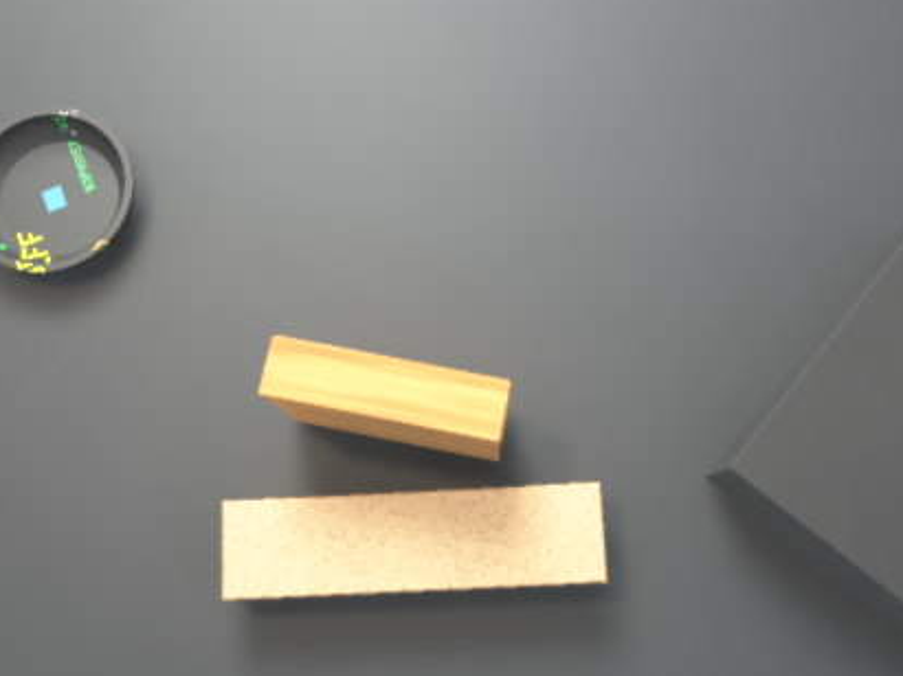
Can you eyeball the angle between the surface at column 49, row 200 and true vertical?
~90°.
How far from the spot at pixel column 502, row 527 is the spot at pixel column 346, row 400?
~80 mm.
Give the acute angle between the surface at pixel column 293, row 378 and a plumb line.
~90°.
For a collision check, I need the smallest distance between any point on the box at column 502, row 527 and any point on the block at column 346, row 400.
~13 mm.
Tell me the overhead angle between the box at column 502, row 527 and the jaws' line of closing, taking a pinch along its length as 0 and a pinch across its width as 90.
~2°.
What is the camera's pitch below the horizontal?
~76°.
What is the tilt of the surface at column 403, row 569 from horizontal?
~0°.
